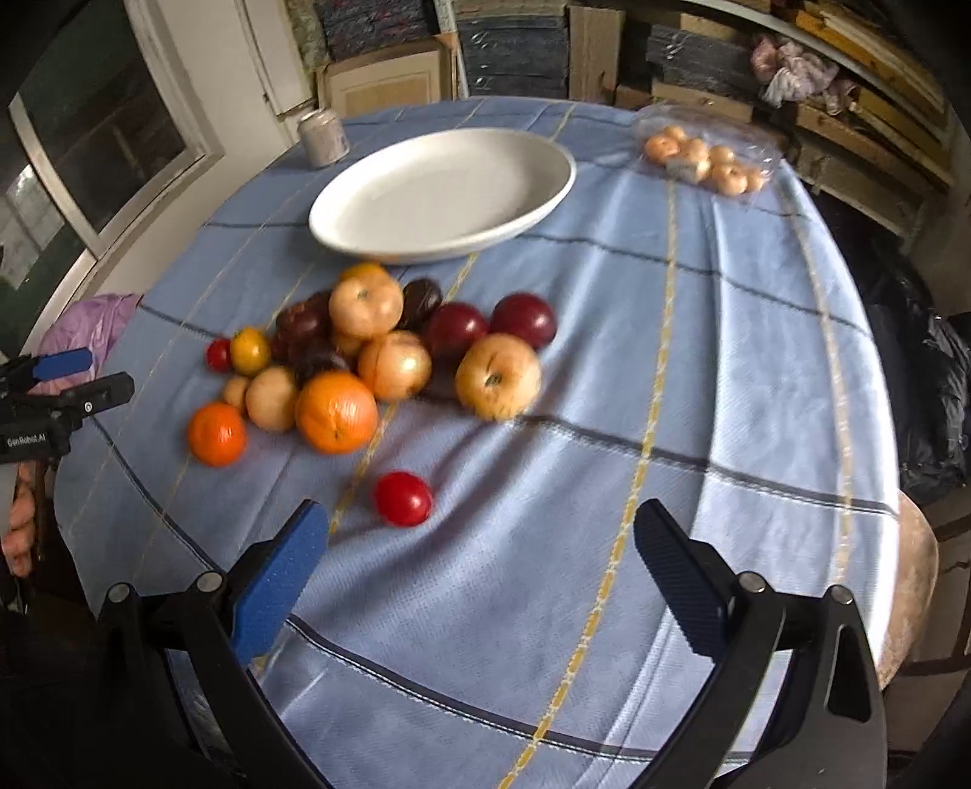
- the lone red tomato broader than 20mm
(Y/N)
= Y
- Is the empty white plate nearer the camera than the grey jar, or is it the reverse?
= empty white plate
